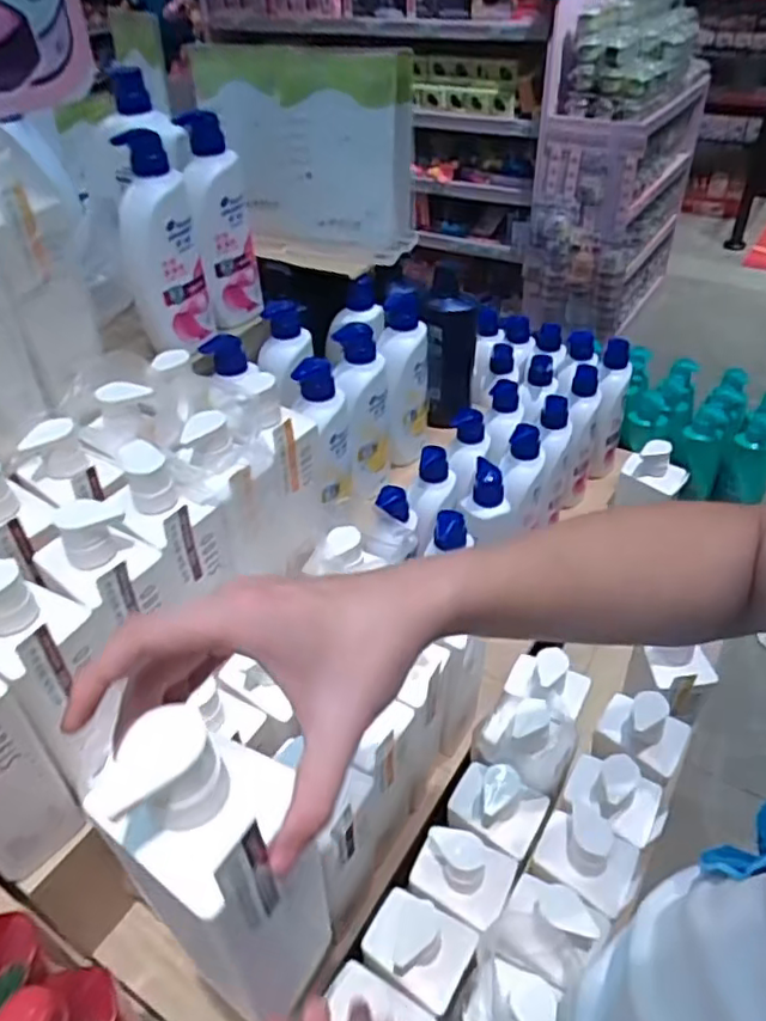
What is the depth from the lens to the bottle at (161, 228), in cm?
74.8
